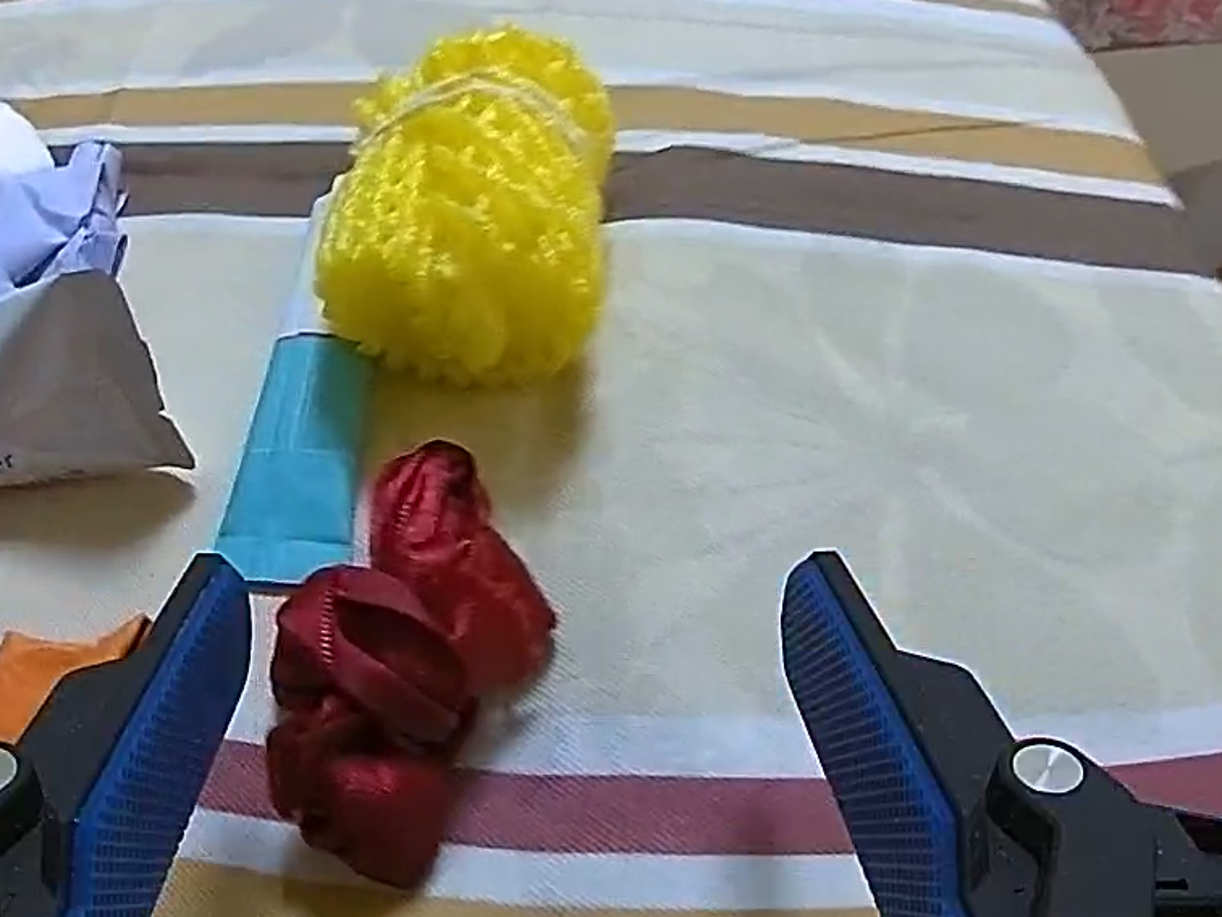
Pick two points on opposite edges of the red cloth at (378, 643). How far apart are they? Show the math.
Physical size ≈ 2.8 cm
Endpoints: (290, 595), (478, 697)
Apparent size = sqrt((478 - 290)^2 + (697 - 595)^2) = 214 px
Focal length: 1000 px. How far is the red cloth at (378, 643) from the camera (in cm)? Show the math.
Depth = focal length * physical size / apparent size = 1000 * 2.8 / 214 = 13.1 cm
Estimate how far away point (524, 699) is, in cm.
14.2
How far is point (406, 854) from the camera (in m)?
0.117
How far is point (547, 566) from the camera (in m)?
0.159
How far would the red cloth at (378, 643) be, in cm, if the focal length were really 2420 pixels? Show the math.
Depth = focal length * physical size / apparent size = 2420 * 2.8 / 214 = 31.7 cm
